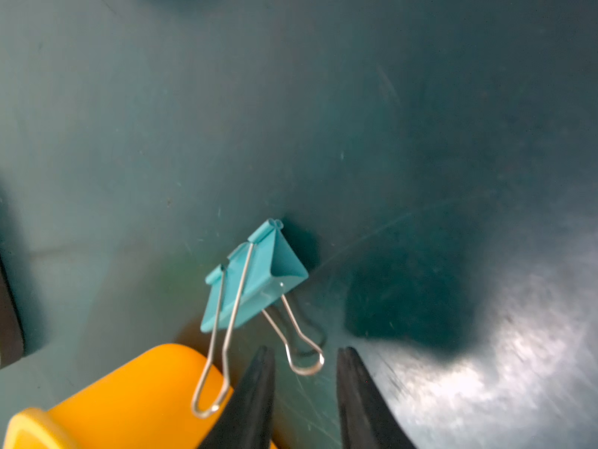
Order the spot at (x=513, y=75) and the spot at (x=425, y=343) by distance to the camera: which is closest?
the spot at (x=513, y=75)

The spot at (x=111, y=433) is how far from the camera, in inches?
3.8in

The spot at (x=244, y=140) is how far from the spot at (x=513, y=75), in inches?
3.7in

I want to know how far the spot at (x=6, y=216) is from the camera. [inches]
9.6in

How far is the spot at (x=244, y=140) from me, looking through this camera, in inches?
4.3in

